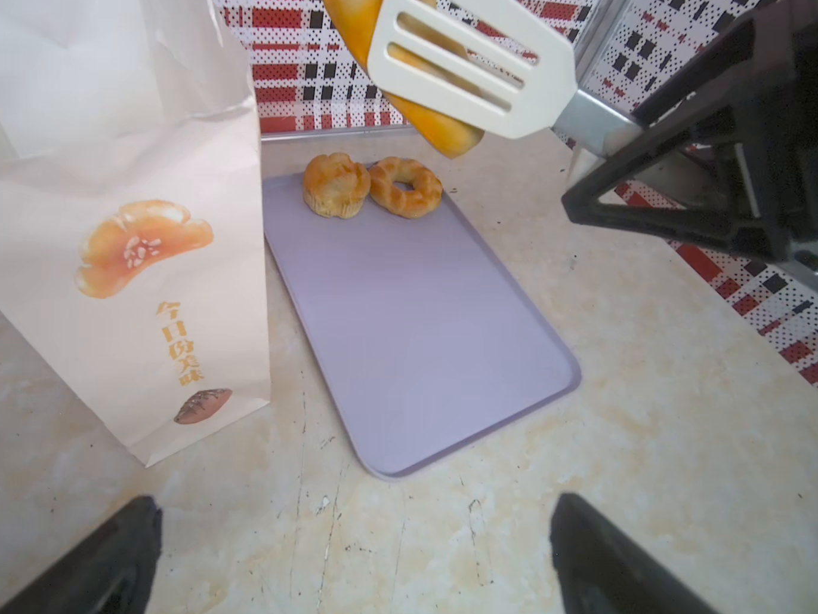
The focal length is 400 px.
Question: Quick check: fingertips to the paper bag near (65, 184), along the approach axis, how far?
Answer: Around 7.7 centimeters to go.

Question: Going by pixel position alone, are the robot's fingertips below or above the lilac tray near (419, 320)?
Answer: In the picture, the robot's fingertips are below the lilac tray near (419, 320).

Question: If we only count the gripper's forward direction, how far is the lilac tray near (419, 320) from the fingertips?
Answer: About 32.0 centimeters.

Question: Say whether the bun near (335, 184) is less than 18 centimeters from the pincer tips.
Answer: No

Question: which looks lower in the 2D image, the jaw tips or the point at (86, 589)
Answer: In the 2D image, the point at (86, 589) appears lower than the jaw tips.

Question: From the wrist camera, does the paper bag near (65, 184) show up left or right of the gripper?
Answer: It's left for the paper bag near (65, 184).

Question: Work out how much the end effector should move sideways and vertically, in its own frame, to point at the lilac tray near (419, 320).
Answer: The alignment correction needed for the lilac tray near (419, 320) in the tool frame is 7.4 centimeters right and 13.9 centimeters down.

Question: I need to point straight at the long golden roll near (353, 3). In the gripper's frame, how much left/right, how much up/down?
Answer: The gripper should go 0.1 centimeters right and 11.3 centimeters up.

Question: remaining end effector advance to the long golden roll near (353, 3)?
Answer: Roughly 15.1 centimeters ahead of the tips.

